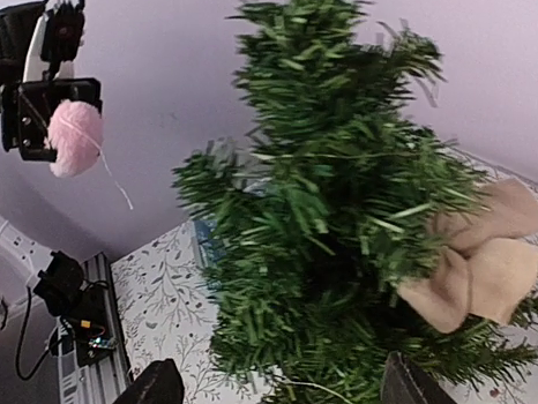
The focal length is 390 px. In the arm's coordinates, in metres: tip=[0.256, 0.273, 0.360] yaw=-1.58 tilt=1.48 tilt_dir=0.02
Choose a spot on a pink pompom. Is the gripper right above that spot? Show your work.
Pink pompom: pixel (76, 126)
Going straight down, the gripper lands: below the picture
Gap right in the picture ≈ -0.148 m
Gap up in the picture ≈ 0.200 m
Picture right, in the arm's axes = (cos(yaw), sin(yaw)) = (cos(-1.58), sin(-1.58)) = (-0.009, -1.000)
Picture up, in the arm's axes = (-sin(yaw), cos(yaw)) = (1.000, -0.009)
Move = gap right · picture right + gap up · picture up = -0.148 · (-0.009, -1.000) + 0.200 · (1.000, -0.009) = (0.201, 0.146) m
New position = tip + move = (0.256, 0.273) + (0.201, 0.146) = (0.457, 0.419) m
Distance to move = √(0.201² + 0.146²) = 0.248 m
Lined up (within 0.02 m)? 0.248 ≥ 0.02, so no
